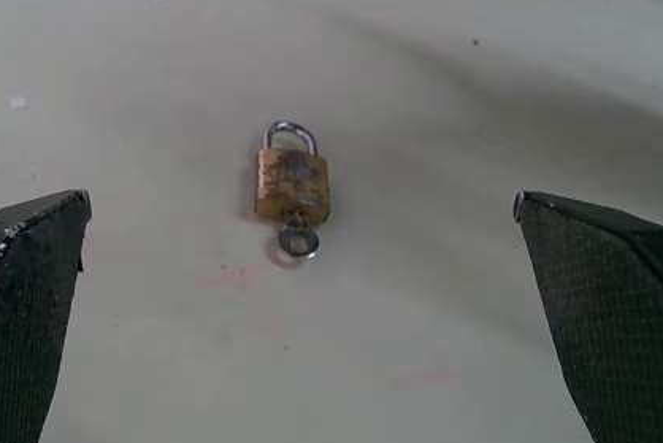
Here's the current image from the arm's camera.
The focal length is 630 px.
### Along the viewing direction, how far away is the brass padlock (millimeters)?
approximately 187 millimeters

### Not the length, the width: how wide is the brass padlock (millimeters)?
approximately 22 millimeters

